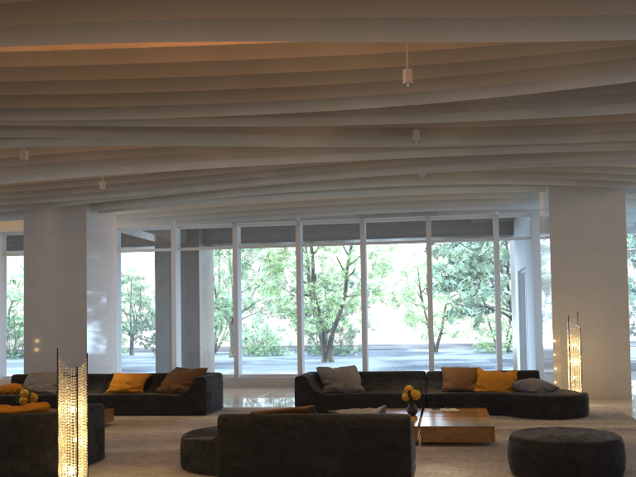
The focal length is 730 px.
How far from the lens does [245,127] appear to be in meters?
8.75

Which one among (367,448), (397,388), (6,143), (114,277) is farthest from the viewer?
(114,277)

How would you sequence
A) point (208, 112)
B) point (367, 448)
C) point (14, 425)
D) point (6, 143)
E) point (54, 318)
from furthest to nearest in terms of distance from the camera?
point (54, 318), point (6, 143), point (208, 112), point (14, 425), point (367, 448)

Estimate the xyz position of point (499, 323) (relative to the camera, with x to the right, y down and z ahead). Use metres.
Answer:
(3.69, 1.72, 14.72)

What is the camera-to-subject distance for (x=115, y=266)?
14.9 metres

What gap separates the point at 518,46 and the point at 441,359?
935 centimetres

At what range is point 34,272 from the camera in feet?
45.6

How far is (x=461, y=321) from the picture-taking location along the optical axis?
49.4 ft

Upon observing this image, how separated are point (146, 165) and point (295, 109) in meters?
3.64

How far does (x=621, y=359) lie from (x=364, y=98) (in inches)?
286

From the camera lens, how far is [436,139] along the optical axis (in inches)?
354

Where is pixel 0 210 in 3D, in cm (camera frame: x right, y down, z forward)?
(-591, -50, 1397)

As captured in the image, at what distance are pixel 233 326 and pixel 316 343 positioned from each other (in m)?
1.80

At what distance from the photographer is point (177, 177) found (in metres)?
11.7

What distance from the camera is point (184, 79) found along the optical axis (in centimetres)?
742

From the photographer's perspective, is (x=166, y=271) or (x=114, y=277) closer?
(x=114, y=277)

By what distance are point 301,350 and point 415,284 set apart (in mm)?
2762

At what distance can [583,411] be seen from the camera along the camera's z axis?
377 inches

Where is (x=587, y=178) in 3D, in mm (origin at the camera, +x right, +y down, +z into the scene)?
(4353, -969, 11811)

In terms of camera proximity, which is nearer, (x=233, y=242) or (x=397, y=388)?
(x=397, y=388)

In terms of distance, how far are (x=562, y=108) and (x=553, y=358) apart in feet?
18.6

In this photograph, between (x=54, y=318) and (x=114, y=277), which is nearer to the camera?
(x=54, y=318)

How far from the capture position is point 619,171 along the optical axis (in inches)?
465
